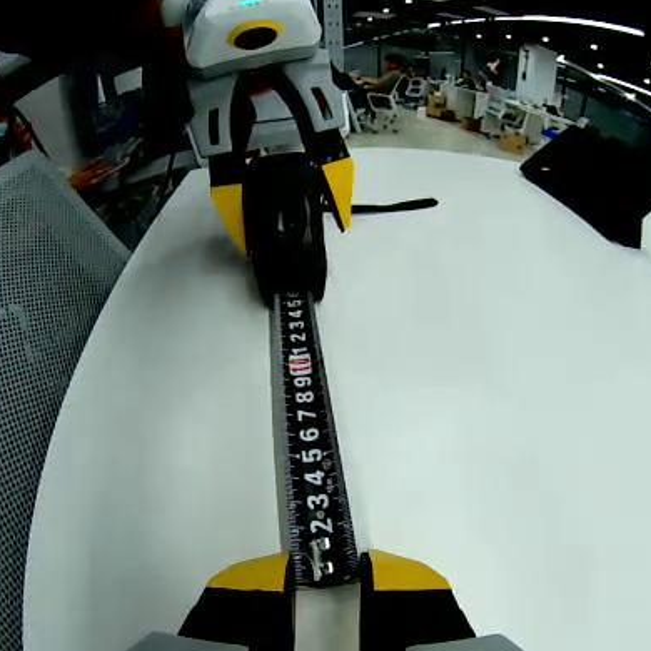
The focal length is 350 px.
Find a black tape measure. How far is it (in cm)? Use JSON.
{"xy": [322, 548], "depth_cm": 11.6}
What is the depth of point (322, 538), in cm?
11.9
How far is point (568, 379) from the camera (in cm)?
17.5
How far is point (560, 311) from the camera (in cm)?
21.1
